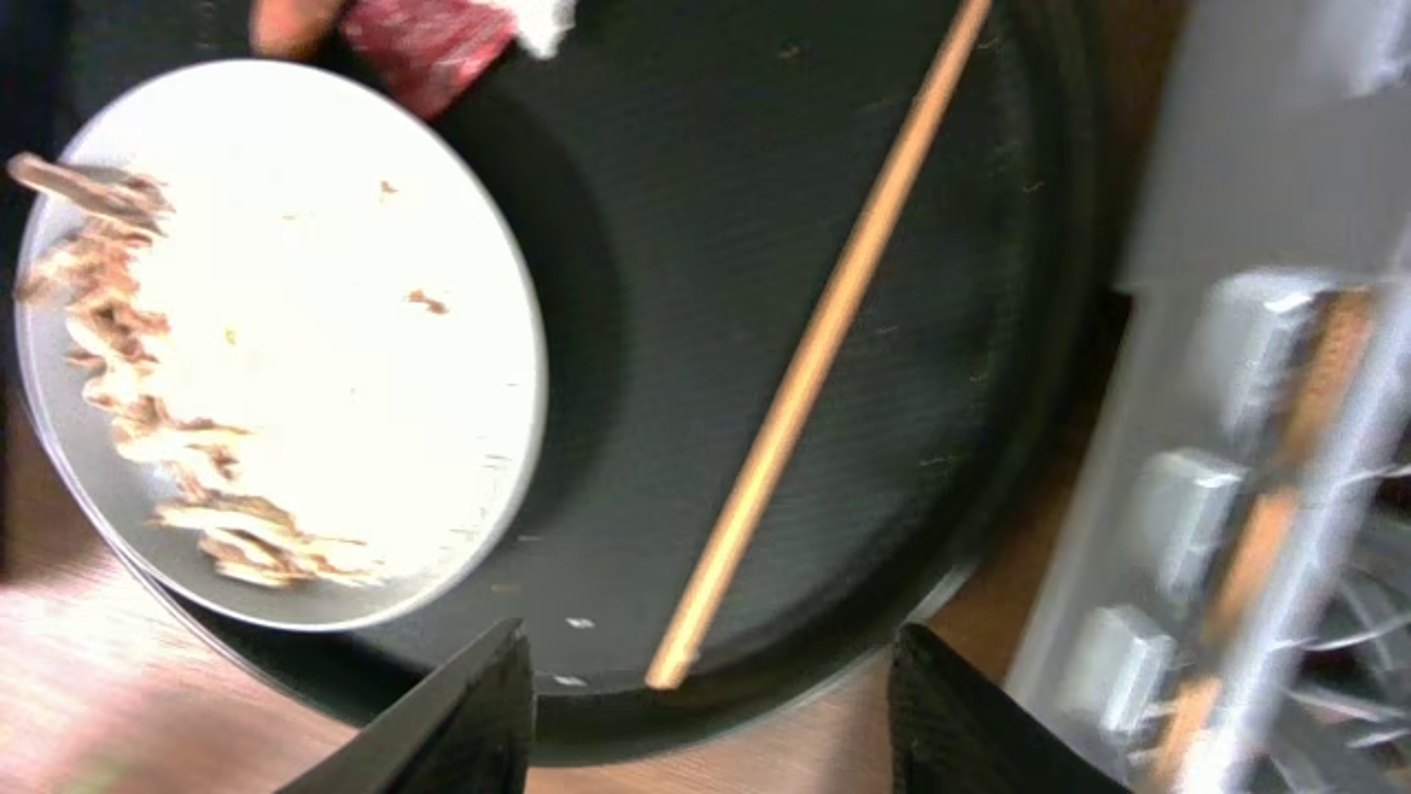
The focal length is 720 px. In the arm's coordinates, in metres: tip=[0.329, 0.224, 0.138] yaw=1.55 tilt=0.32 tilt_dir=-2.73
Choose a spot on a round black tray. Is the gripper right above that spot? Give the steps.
Round black tray: pixel (673, 153)
Spot straight below the gripper: (761, 439)
Error right in the picture ≈ -0.030 m
Error up in the picture ≈ 0.091 m
Picture right, in the arm's axes = (cos(yaw), sin(yaw)) = (cos(1.55), sin(1.55)) = (0.021, 1.000)
Picture up, in the arm's axes = (-sin(yaw), cos(yaw)) = (-1.000, 0.021)
Move = error right · picture right + error up · picture up = -0.030 · (0.021, 1.000) + 0.091 · (-1.000, 0.021) = (-0.092, -0.028) m
Goal = tip + move = (0.329, 0.224) + (-0.092, -0.028) = (0.237, 0.196) m
Length of the move = √((-0.092)² + (-0.028)²) = 0.096 m
Lined up (within 0.02 m)? 0.096 ≥ 0.02, so no
